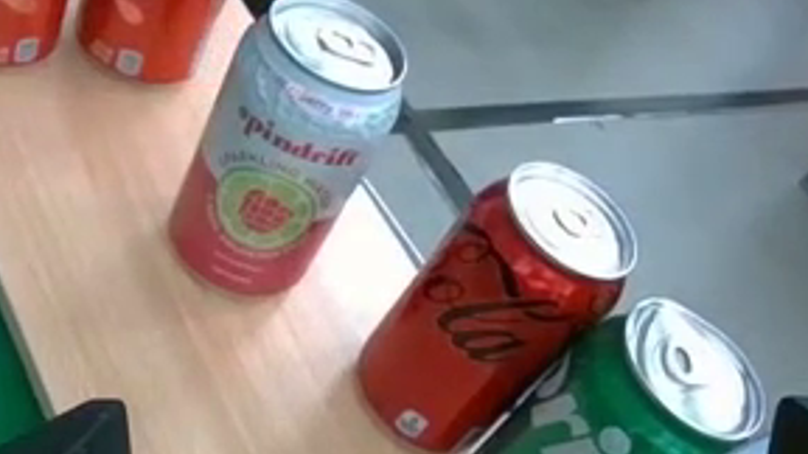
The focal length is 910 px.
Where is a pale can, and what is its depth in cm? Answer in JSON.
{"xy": [279, 144], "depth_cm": 33.2}
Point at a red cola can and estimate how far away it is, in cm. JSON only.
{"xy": [495, 312], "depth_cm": 32.6}
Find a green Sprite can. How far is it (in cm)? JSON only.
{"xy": [601, 452], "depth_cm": 30.2}
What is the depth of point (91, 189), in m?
0.402
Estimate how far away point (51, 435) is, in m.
0.092
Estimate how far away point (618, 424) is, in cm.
29.5
